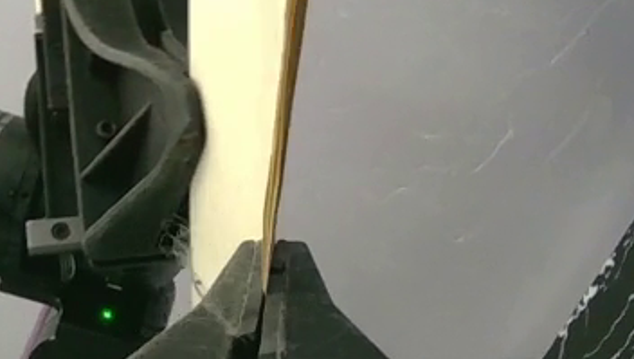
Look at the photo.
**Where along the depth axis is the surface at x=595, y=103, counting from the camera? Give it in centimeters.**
That's 78.1 cm.

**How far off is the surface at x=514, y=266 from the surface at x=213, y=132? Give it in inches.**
Roughly 27.2 in in a straight line.

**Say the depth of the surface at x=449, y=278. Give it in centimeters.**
About 81.0 cm from the camera.

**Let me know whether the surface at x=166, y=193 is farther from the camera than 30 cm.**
no

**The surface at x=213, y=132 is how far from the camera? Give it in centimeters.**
Estimated at 17.2 cm.

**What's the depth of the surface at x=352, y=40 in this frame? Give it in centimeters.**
Around 73.1 cm.

